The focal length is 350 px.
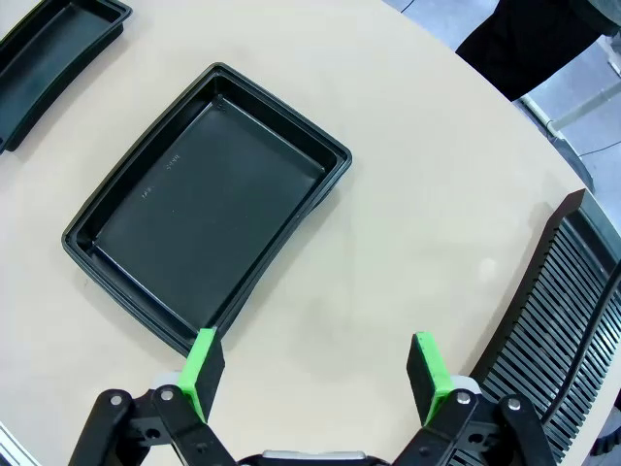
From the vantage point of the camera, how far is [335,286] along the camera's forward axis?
268 millimetres

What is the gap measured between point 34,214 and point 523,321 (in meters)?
0.445

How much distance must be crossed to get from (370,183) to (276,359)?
162mm

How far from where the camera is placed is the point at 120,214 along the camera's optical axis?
0.245 meters

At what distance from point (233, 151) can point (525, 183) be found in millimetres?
294

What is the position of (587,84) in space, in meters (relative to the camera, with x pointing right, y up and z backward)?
(1.786, 1.013, -1.543)

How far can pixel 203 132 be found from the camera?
26.8cm

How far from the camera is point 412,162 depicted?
0.296 metres

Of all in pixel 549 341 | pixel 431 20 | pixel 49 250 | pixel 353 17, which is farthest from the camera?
pixel 431 20

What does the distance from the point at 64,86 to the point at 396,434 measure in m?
0.439

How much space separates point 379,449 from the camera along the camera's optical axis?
25.2cm

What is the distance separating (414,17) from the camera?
1.442 meters

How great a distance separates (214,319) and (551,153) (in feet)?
1.311

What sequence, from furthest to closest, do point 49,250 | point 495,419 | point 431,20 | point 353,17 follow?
point 431,20
point 353,17
point 49,250
point 495,419

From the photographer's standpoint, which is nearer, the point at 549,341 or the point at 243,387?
the point at 243,387

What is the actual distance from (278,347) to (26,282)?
8.92 inches

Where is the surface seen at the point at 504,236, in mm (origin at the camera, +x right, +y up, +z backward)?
(188, 6, -301)

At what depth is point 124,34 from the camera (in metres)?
0.273

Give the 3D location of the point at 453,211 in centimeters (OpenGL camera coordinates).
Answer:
(13.0, 2.8, -29.5)

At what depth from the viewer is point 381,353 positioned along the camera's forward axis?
0.869ft

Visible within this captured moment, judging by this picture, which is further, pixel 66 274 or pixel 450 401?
pixel 66 274

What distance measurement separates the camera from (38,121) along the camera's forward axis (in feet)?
0.808

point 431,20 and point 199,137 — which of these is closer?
point 199,137
